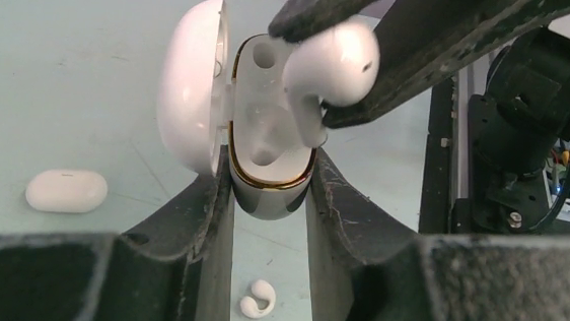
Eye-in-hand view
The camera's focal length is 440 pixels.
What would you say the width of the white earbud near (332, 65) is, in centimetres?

Approx. 1.5 cm.

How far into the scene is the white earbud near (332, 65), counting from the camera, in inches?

Approx. 3.0 in.

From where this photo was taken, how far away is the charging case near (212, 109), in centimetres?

Approx. 10.1 cm.

